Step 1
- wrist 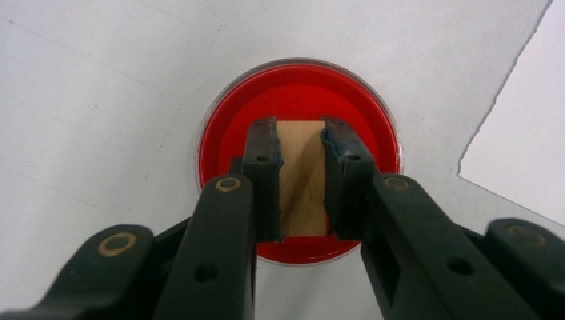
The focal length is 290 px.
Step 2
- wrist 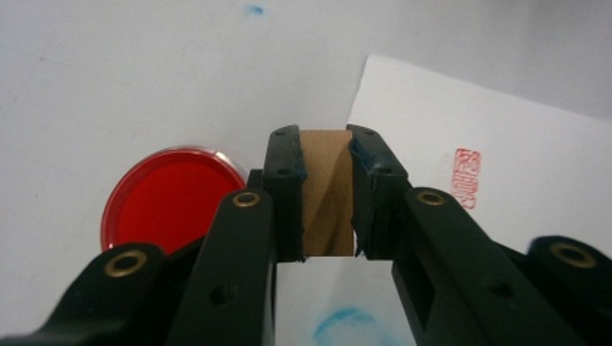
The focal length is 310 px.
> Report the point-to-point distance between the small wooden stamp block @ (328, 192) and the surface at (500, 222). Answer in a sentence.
In the real scene, the small wooden stamp block @ (328, 192) and the surface at (500, 222) are separated by 11.5 cm, point to point.
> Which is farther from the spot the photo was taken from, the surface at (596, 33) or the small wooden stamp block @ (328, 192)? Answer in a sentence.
Of the surface at (596, 33) and the small wooden stamp block @ (328, 192), the camera is farther from the surface at (596, 33).
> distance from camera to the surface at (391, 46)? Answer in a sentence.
Looking through the camera, the surface at (391, 46) is about 18.8 cm away.
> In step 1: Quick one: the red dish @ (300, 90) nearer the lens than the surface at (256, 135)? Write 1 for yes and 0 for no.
0
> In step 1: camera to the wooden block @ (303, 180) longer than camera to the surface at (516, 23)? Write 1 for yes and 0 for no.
0
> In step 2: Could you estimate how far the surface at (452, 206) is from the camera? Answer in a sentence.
The camera is separated from the surface at (452, 206) by 7.2 cm.
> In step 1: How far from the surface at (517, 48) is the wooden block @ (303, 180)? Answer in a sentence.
The 3D distance between the wooden block @ (303, 180) and the surface at (517, 48) comes to 10.3 cm.
